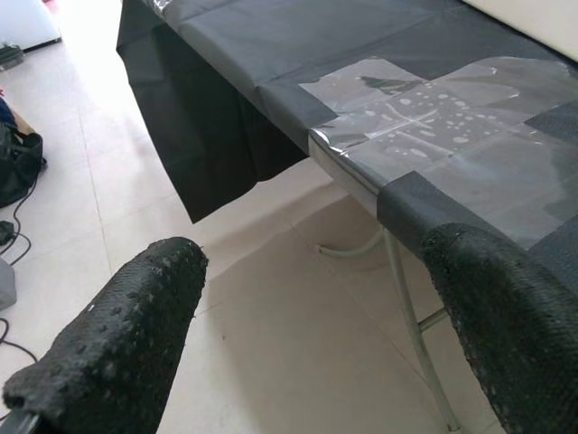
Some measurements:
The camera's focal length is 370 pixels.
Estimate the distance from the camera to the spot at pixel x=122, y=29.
I'd say 633 mm.
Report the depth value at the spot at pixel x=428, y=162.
Roughly 178 mm.
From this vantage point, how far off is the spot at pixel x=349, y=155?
Close to 198 mm.
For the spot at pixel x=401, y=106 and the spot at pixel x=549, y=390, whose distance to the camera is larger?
The spot at pixel x=401, y=106, by depth.
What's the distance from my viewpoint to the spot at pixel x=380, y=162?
About 188 mm from the camera.
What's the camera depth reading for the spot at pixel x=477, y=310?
Its depth is about 78 mm.
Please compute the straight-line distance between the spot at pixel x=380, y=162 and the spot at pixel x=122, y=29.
I get 646 mm.
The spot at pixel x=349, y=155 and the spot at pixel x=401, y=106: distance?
Estimated: 40 mm.
